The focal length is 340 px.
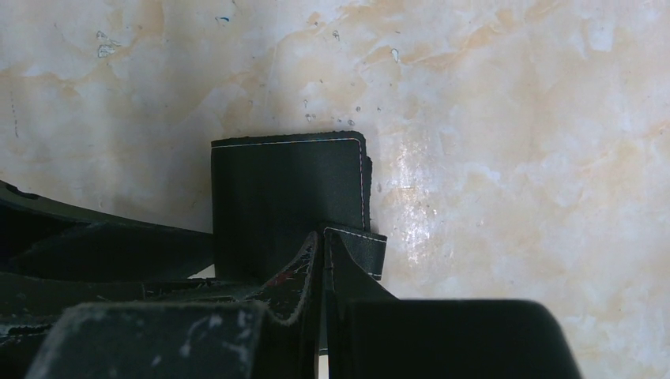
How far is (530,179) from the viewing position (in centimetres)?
17.8

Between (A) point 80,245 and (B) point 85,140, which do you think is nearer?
(A) point 80,245

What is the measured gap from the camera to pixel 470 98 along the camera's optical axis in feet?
0.563

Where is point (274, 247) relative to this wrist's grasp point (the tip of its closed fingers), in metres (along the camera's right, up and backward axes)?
(-0.025, -0.006, -0.012)

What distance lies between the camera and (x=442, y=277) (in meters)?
0.183

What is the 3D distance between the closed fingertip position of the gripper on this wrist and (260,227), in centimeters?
3.4

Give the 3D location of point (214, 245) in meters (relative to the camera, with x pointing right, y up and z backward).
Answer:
(-0.058, -0.026, -0.164)

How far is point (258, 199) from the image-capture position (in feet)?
0.524

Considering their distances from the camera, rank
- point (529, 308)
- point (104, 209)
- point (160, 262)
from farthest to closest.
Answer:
point (104, 209) → point (160, 262) → point (529, 308)

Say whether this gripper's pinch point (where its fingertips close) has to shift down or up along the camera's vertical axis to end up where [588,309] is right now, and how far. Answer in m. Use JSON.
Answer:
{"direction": "down", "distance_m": 0.045}

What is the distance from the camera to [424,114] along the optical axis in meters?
0.172

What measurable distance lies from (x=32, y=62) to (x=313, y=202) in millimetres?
150

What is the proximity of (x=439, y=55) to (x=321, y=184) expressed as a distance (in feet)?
0.285

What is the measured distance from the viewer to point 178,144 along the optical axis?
0.169 m

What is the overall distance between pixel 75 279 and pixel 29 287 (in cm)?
5.2

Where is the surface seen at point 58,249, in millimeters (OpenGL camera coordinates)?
(-99, -21, -121)

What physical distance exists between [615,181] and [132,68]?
0.832ft

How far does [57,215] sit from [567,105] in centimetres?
23.0

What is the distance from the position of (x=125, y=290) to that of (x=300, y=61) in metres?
0.122

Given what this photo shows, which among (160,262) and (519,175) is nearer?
(160,262)

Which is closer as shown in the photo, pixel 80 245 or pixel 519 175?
pixel 80 245

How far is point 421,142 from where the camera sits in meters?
0.174

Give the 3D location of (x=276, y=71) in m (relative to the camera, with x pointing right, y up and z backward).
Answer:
(-0.029, 0.059, -0.166)

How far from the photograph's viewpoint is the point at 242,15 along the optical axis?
16.3cm

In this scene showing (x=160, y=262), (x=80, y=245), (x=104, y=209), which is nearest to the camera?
(x=80, y=245)

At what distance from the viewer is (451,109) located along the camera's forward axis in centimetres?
17.2

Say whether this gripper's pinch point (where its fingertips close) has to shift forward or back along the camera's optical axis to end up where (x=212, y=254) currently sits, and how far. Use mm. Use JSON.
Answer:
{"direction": "forward", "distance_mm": 19}
